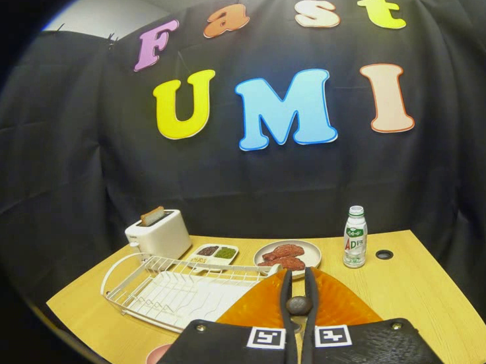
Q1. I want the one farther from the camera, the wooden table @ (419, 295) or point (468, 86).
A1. Point (468, 86).

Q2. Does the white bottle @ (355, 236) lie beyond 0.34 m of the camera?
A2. Yes.

